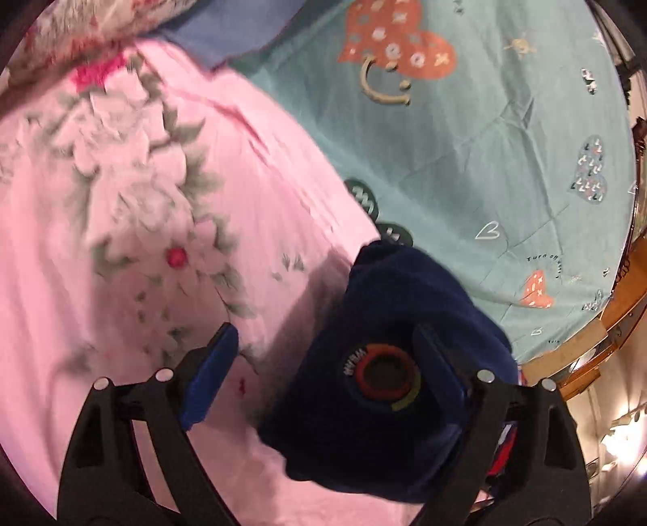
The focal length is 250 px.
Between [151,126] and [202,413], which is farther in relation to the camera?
[151,126]

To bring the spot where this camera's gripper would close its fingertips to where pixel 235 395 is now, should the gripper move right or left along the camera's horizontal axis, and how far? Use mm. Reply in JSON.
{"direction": "left", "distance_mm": 51}

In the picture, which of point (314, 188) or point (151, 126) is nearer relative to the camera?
point (151, 126)

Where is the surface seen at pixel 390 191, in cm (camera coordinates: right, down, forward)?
(9.8, -9.6, 34.9)

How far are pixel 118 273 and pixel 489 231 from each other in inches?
18.71

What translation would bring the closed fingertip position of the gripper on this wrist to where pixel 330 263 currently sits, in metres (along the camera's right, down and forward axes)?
(0.008, -0.028, 0.118)

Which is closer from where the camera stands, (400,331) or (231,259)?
(400,331)

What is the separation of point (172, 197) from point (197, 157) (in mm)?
49

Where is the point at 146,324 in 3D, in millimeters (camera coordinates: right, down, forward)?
(-92, 35, 102)

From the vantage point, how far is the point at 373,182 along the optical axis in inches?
13.48

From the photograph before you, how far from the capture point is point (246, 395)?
12.8cm

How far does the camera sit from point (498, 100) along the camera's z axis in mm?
219

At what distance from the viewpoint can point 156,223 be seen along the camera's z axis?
129 mm

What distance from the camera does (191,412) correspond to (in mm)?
61

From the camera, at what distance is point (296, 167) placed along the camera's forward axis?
0.25 metres

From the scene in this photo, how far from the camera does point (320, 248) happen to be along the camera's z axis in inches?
9.66

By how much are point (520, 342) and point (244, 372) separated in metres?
0.89

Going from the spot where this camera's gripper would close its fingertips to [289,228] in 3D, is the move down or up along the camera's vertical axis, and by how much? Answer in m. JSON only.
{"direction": "up", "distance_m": 0.060}

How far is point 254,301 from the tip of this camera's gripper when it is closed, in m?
0.06

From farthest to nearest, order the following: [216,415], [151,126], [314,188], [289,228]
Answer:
1. [314,188]
2. [289,228]
3. [151,126]
4. [216,415]

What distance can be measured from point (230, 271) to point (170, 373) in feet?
0.32

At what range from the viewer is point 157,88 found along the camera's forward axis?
0.15 meters

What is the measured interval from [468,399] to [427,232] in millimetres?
336

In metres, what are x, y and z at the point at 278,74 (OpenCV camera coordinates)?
(-0.063, -0.255, 0.276)

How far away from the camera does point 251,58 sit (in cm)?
24.1

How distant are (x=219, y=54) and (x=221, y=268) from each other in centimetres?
22.1

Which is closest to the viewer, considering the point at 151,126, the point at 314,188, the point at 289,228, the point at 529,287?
the point at 151,126
